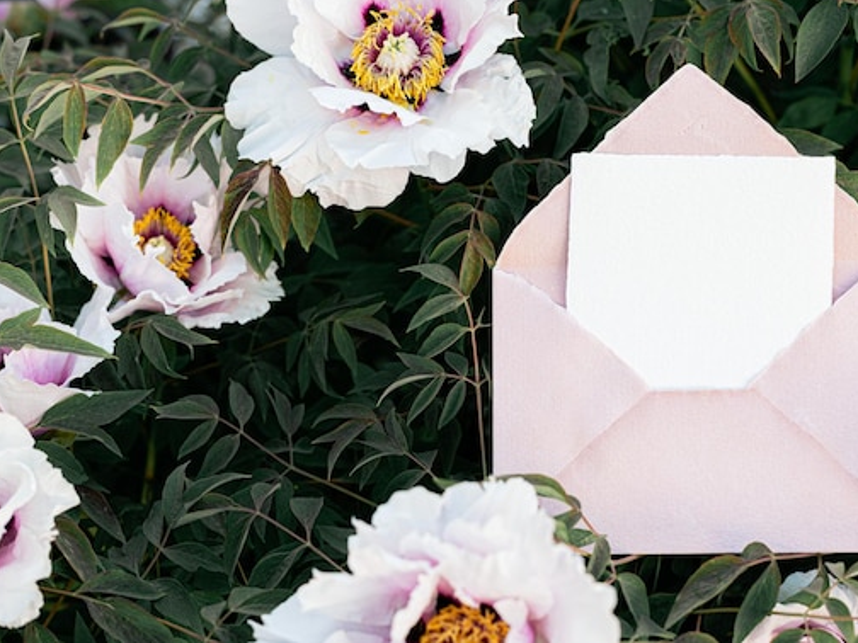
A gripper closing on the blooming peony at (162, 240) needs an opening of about 0.120 m.
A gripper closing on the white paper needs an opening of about 0.115 m.
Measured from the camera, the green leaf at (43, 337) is 0.893 m away.
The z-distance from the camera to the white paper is 0.898 m.
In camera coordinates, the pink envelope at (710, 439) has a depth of 0.883 m.
